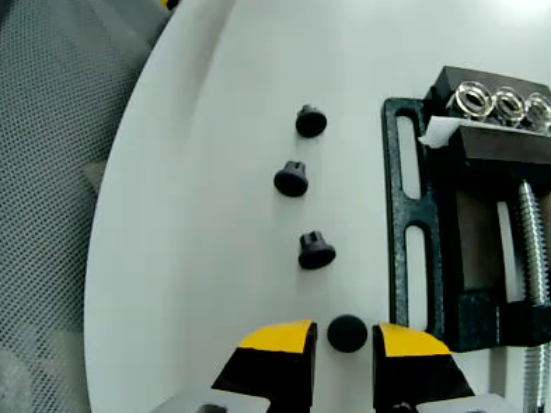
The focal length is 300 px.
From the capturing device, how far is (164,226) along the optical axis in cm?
17.4

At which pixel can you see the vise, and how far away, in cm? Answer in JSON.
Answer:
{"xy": [494, 244], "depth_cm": 11.4}

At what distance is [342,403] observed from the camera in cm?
12.9

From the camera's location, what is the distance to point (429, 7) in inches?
8.02

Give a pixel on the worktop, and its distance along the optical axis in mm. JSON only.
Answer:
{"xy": [226, 35], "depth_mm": 219}

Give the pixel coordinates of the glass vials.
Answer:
[516, 105]

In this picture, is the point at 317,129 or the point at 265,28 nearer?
the point at 317,129

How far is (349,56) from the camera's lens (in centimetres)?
19.3

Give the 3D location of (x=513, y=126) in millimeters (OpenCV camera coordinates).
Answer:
(117, -39, 110)

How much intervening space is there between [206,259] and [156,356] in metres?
0.069

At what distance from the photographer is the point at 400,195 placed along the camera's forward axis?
15.2 centimetres

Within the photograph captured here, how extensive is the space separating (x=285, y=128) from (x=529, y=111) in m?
0.145

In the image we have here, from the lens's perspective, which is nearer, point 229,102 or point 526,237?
point 526,237

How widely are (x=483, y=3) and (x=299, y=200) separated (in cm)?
29.0

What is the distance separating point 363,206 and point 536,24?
0.307 m

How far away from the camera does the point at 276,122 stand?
18.3cm

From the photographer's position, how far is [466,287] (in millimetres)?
112

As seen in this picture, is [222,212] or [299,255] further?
[222,212]

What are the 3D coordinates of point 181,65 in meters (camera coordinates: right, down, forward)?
(-0.082, -0.111, 0.216)

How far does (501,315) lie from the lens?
10.5 centimetres
